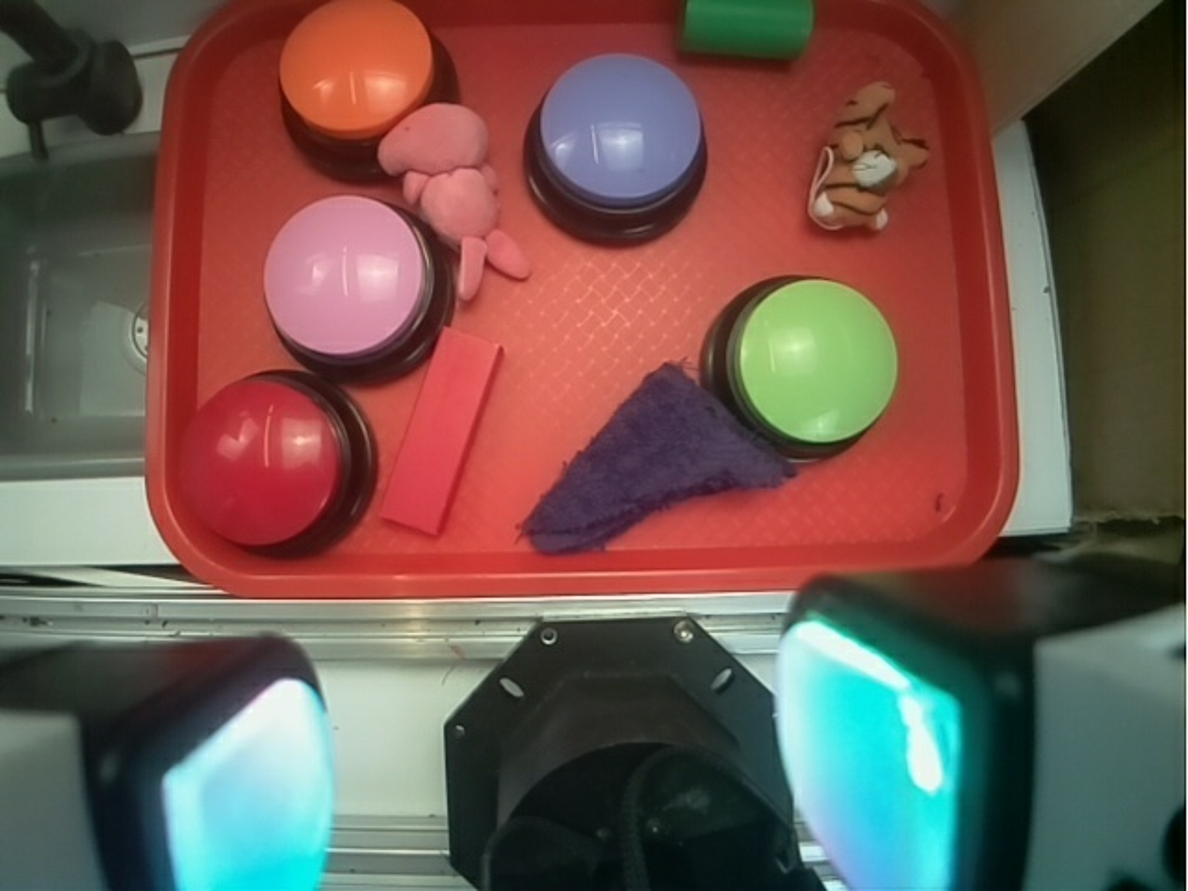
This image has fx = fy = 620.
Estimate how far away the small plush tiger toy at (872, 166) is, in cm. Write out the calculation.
Actual size ≈ 3.7 cm
Opposite edges: (830, 139), (899, 183)
Size in pixels = sqrt((899 - 830)^2 + (183 - 139)^2) = 82 px
Distance = focal length * actual size / size in pixels = 620 * 3.7 / 82 = 28.0 cm
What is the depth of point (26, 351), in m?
0.293
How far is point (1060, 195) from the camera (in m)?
0.298
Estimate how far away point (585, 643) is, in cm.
27.0
